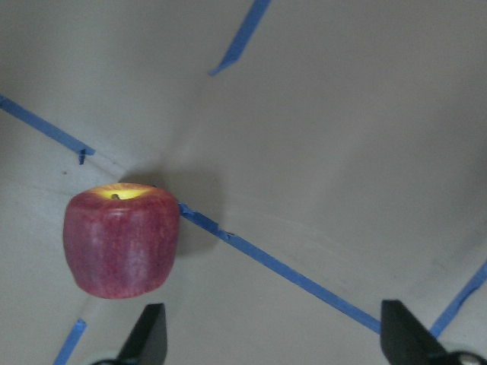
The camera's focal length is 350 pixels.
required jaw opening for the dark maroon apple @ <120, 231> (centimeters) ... 7.0
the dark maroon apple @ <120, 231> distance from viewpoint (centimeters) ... 21.6
